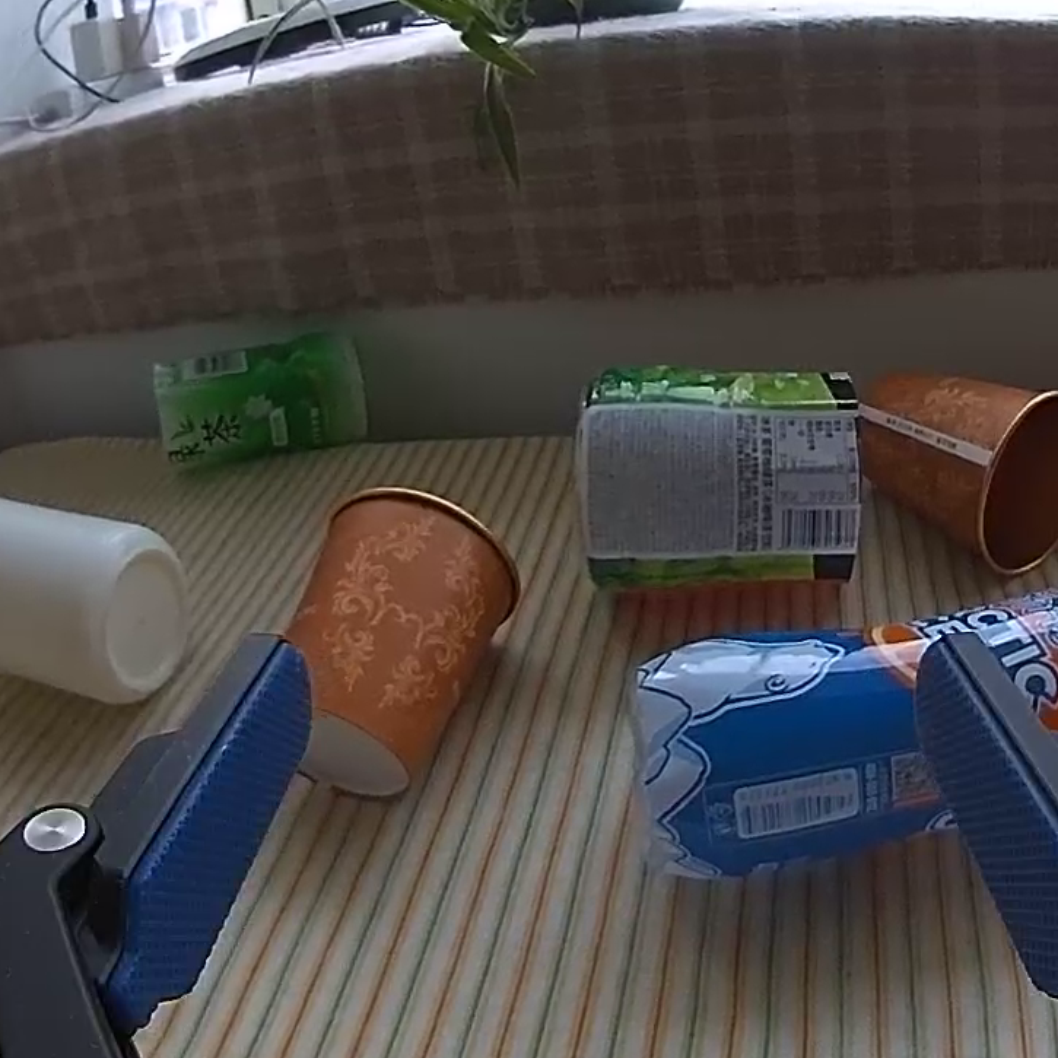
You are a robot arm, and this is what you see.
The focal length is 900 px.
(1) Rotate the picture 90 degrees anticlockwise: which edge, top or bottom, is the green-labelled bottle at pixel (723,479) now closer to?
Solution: top
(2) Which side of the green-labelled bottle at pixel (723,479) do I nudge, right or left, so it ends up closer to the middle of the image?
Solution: right
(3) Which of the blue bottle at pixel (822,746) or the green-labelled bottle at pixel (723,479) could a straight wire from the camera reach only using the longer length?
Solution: the green-labelled bottle
